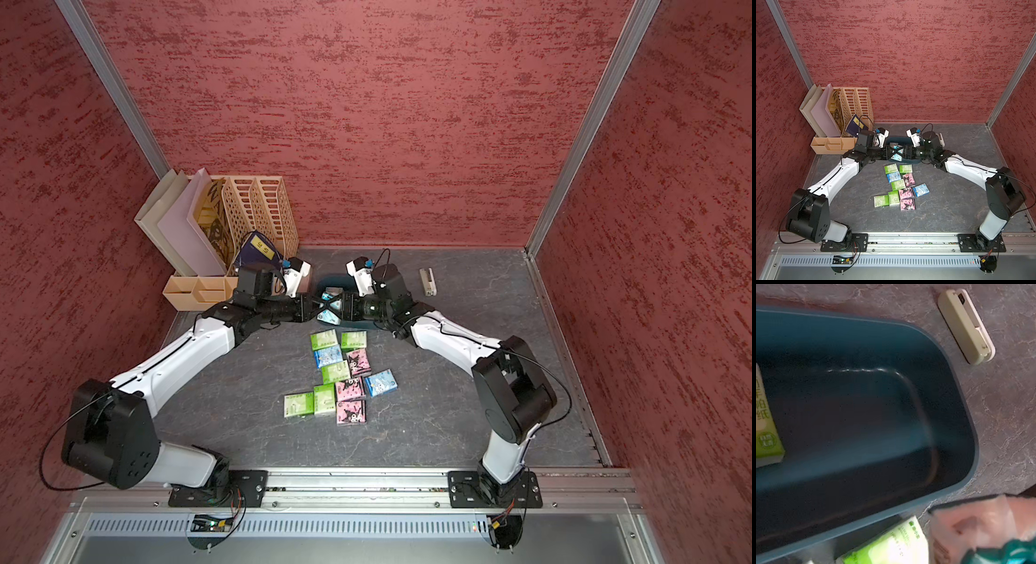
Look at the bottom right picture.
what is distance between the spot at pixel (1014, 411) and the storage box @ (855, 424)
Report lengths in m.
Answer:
about 0.250 meters
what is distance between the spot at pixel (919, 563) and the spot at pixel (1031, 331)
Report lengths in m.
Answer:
about 0.462 meters
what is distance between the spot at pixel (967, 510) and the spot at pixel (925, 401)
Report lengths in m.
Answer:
about 0.268 meters
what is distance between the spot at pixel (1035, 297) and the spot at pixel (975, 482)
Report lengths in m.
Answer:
about 0.446 meters
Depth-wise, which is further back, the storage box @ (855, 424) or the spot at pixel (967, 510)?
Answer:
the storage box @ (855, 424)
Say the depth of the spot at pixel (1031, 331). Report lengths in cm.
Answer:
about 53.8 centimeters
